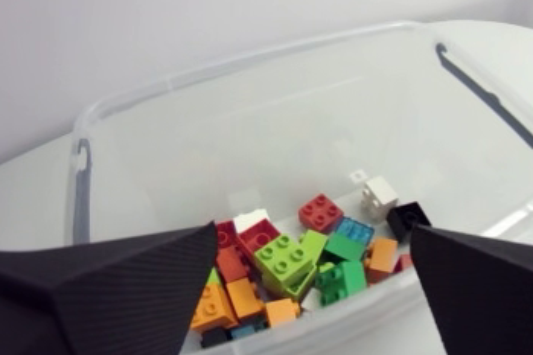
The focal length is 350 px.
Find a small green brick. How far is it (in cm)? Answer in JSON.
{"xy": [343, 250], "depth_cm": 28.3}
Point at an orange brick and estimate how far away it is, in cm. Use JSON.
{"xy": [213, 314], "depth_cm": 22.9}
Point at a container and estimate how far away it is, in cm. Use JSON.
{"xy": [264, 130], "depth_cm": 27.0}
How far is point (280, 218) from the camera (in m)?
0.338
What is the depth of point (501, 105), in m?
0.220
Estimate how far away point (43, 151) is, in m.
0.412
